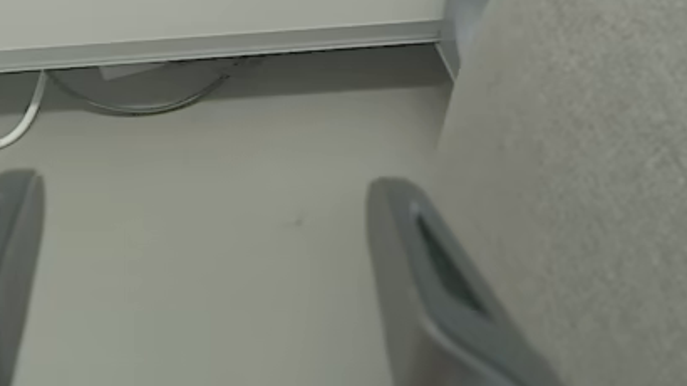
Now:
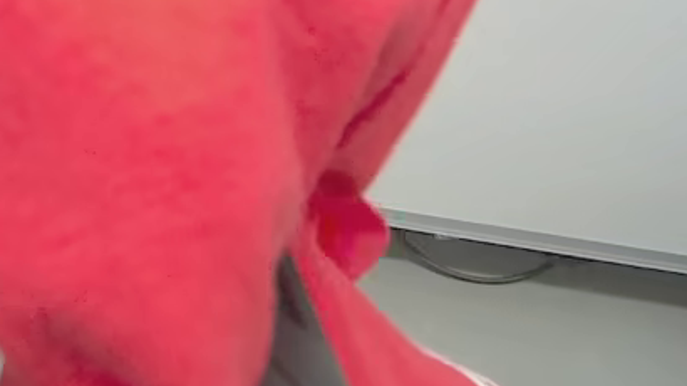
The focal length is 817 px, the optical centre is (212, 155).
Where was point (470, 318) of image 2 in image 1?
[143, 151]
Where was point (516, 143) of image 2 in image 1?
out of view
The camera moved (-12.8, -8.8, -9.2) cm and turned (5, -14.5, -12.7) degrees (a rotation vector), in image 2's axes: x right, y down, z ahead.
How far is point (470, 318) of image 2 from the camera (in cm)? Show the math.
In image 1: (143, 151)
Lens distortion: small
Corrected for the turn = (143, 151) rotated by (-5, 14.5, 12.7) degrees = (344, 230)
Parallax in x = 344 - 470 = -126 px
Pixels from centre = 344 - 212 = 132 px
Depth = (focal length * move right - pixels from centre * move ahead) / parallax = (817 * (-12.8) - 132 * (-9.2)) / (-126) = (-10457.6 - (-1214.4)) / (-126) = -9243.2 / (-126) = 73.4 cm
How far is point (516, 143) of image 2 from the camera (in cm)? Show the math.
In image 1: out of view, so can't triangulate
Estimated depth ≈ 64.8 cm
